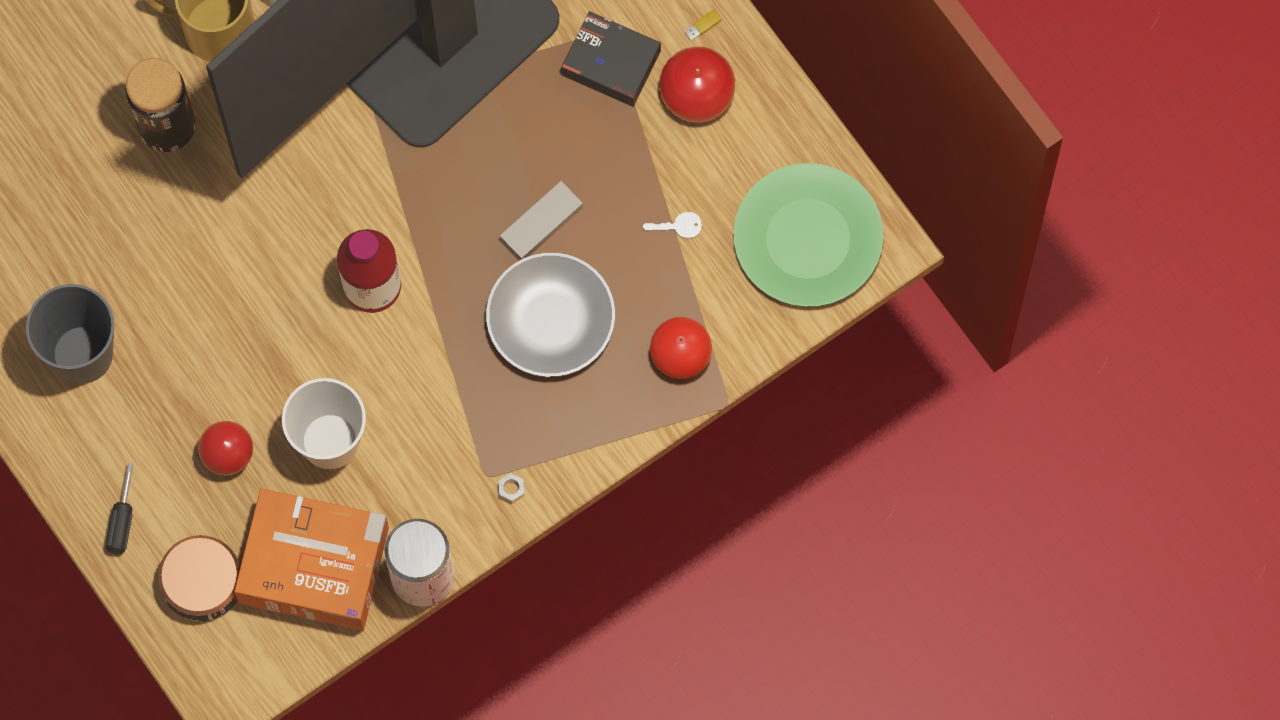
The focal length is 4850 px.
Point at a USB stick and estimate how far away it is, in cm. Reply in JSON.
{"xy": [703, 25], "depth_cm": 516.9}
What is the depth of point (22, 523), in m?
5.726
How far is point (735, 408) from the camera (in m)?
5.756
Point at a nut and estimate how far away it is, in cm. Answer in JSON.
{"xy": [508, 480], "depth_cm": 503.6}
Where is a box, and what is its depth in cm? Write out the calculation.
Position in the image: (311, 559)
Opposite edges: (246, 545), (377, 573)
Apparent size = sqrt((377 - 246)^2 + (573 - 545)^2) = 134 px
True size: about 13.8 cm
Distance = focal length * true size / apparent size = 4850 * 13.8 / 134 = 499.5 cm
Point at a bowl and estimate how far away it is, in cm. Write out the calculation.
Position in the image: (550, 314)
Opposite edges: (487, 314), (614, 314)
Apparent size = 614 - 487 = 127 px
True size: about 13.3 cm
Distance = focal length * true size / apparent size = 4850 * 13.3 / 127 = 507.9 cm
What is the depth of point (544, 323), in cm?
508.5
